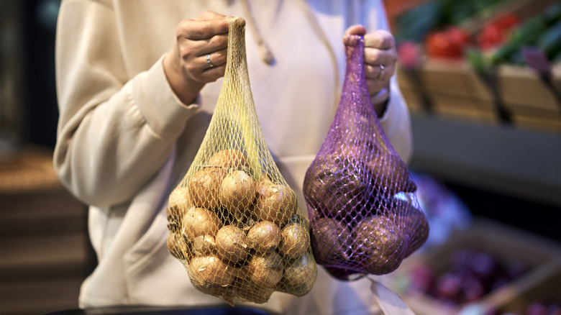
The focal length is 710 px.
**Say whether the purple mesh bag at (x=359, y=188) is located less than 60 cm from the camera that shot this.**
Nope.

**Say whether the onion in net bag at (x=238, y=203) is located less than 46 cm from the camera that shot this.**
Nope.

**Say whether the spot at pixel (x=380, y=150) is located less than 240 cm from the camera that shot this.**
Yep.

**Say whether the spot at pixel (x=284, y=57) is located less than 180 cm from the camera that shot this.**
Yep.

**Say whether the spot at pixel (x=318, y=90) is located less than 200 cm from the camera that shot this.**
Yep.

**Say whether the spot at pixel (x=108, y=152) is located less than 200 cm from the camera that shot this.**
Yep.

